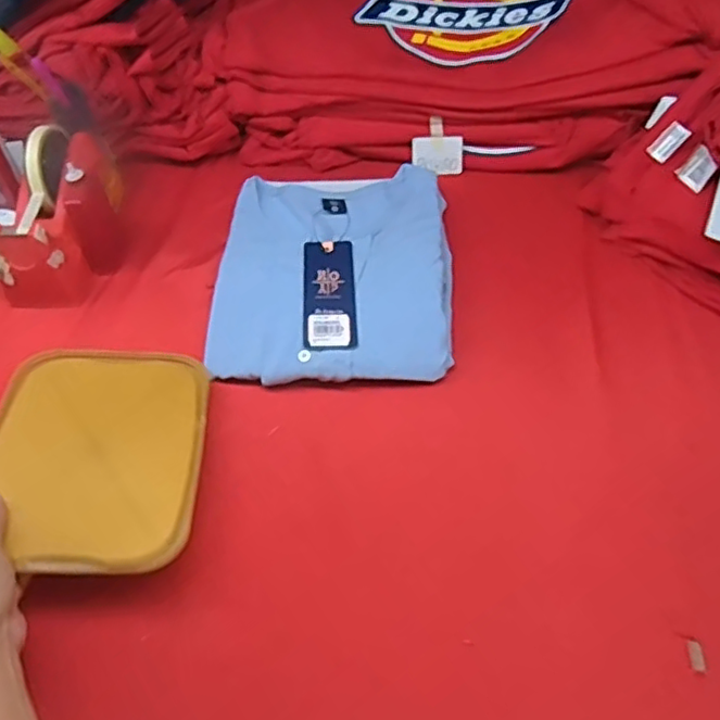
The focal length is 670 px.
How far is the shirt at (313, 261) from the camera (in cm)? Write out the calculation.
Edges: (216, 278), (451, 278)
Physical size ≈ 22.8 cm
Size in the image = 451 − 216 = 235 px
Depth = focal length × physical size / size in the image = 670 × 22.8 / 235 = 65.0 cm
